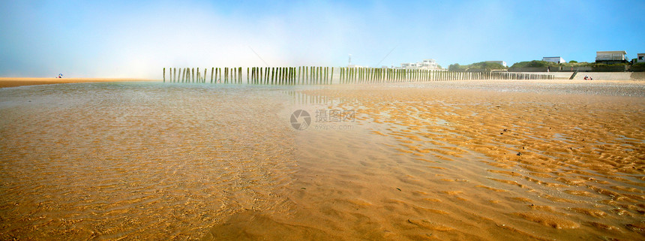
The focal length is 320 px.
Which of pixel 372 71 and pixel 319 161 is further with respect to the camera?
pixel 372 71

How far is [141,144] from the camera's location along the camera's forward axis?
14.9 feet

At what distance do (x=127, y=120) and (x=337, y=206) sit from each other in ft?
19.2

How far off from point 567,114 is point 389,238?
745 centimetres

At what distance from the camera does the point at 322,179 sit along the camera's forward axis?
3.22 m

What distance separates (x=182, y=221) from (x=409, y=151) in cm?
295

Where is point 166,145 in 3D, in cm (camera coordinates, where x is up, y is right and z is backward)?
(-35, -222, -452)

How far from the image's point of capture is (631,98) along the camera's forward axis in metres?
11.0

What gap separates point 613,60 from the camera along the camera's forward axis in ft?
194

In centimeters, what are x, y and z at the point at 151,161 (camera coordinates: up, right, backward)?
(-48, -200, -374)

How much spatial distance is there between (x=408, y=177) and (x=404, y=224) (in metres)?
1.06

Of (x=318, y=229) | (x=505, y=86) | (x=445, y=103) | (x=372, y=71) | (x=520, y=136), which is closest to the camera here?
(x=318, y=229)

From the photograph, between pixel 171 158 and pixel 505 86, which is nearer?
pixel 171 158

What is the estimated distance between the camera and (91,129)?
5.59 m

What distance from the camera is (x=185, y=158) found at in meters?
3.88

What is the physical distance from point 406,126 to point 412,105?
3.57m

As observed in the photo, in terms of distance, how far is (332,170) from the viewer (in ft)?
11.5

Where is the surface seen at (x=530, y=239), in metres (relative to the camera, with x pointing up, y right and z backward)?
(-0.75, 1.32, -2.02)

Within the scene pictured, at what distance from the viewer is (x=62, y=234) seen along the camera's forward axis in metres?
2.05

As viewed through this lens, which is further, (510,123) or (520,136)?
(510,123)

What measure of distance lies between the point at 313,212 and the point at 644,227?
2.25m

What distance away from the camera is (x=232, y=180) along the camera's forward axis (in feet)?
10.2

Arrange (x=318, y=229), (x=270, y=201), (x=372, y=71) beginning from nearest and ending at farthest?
(x=318, y=229), (x=270, y=201), (x=372, y=71)
